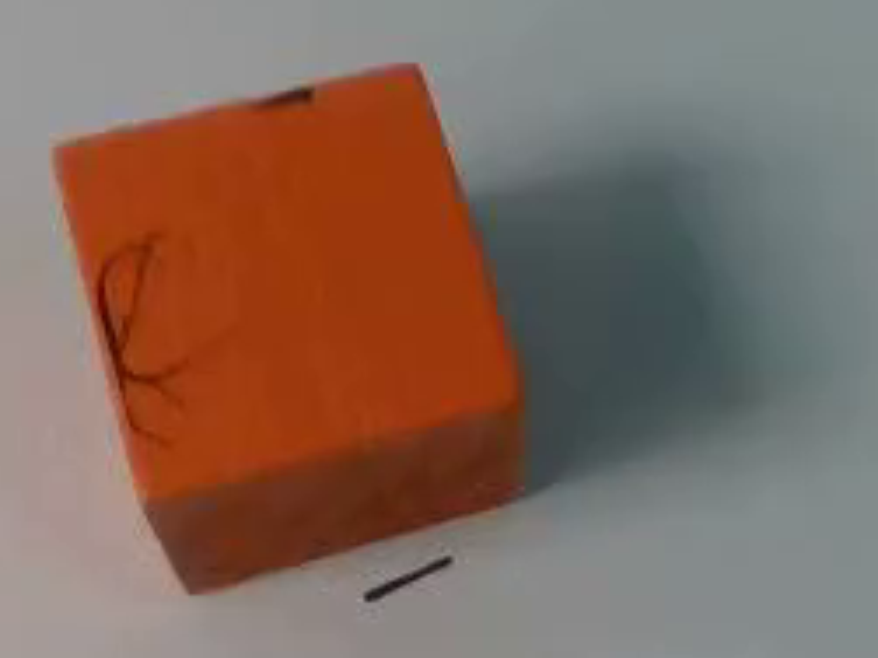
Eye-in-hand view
How wide does the orange cube measure? [m] Round it.
0.05 metres
distance from camera to the orange cube? [m] Round it.
0.28 metres
